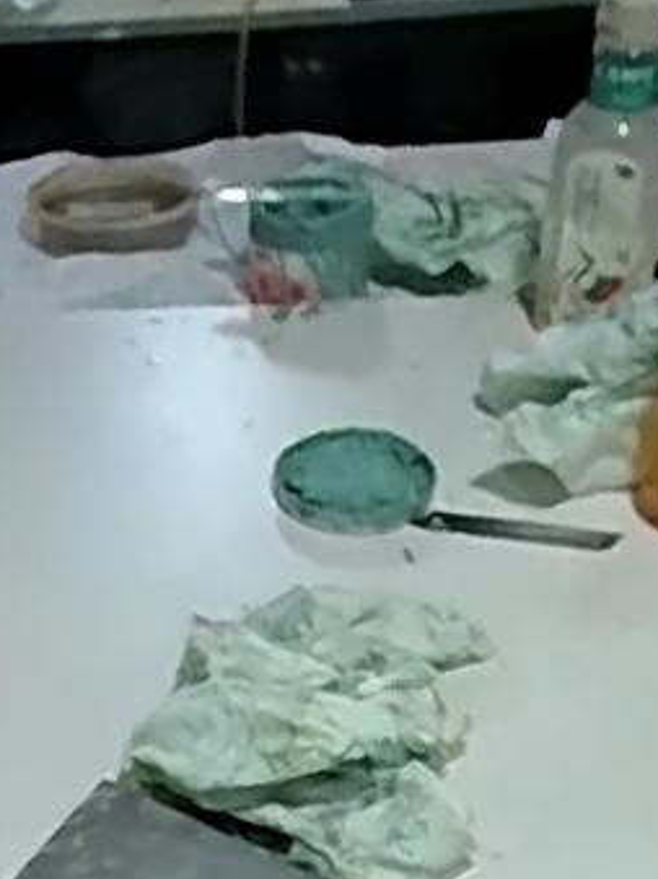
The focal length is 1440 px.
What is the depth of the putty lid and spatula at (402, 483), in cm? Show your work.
Opposite edges: (283, 512), (622, 536)
Real size ~ 17.9 cm
Size in pixels = sqrt((622 - 283)**2 + (536 - 512)**2) = 340 px
Depth = focal length * real size / size in pixels = 1440 * 17.9 / 340 = 75.8 cm
